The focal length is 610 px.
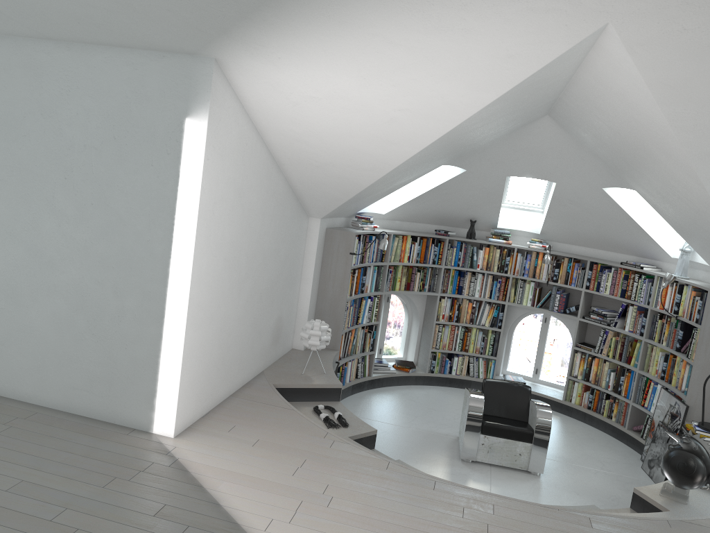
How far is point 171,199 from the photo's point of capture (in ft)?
13.6

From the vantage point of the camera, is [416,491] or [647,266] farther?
[647,266]

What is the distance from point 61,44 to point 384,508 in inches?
148

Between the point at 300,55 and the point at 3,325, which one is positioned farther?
the point at 3,325

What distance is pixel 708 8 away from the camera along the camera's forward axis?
2.73 metres

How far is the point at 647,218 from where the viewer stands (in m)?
6.99

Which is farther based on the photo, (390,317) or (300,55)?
(390,317)

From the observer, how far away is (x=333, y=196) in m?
5.93

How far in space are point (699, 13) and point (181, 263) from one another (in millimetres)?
3286

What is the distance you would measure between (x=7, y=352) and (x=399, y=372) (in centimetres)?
495

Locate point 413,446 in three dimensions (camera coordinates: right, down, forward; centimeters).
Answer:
(61, 206, 637)

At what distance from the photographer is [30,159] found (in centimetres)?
437

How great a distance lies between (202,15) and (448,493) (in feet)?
11.1

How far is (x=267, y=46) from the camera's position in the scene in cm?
376

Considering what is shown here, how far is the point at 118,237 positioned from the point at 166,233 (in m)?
0.37

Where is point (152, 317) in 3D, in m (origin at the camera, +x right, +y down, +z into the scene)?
(-1.40, 0.48, 4.26)

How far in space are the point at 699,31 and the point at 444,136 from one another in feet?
6.02

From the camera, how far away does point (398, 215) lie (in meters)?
7.99

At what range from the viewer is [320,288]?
23.0 feet

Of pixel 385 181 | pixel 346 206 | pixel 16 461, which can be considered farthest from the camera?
pixel 346 206

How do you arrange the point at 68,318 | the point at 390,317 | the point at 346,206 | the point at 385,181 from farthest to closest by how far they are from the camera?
the point at 390,317 > the point at 346,206 > the point at 385,181 > the point at 68,318

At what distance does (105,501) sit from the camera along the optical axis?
343 cm

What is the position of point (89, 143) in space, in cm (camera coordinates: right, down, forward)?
(-184, -72, 426)
